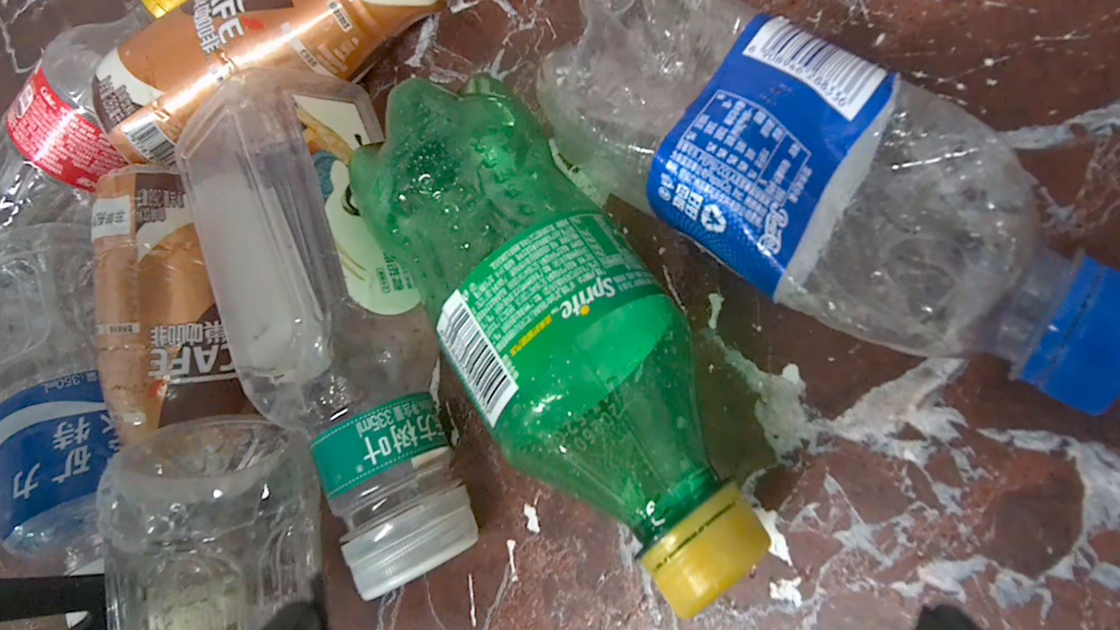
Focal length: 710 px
**Question:** Which edge of the image, right or left, should be trimmed inward to remove the blue cap at 1082,363 while keeping the green bottle at 562,327?
**Answer:** Right.

**Question:** If only a small patch of counter is free, is the blue-capped bottle at 850,191 the worse one to put there rather than the blue cap at 1082,363?
**Answer:** Yes.

**Question:** Which sideways nudge to the yellow cap at 710,552 is the risky one with the blue cap at 1082,363 nearby, left or right from the camera's view?
**Answer:** Right.

**Question:** Measuring horizontal pixel position from the image's left edge, is the green bottle at 562,327 farther from that edge than the blue-capped bottle at 850,191?
**Answer:** No.

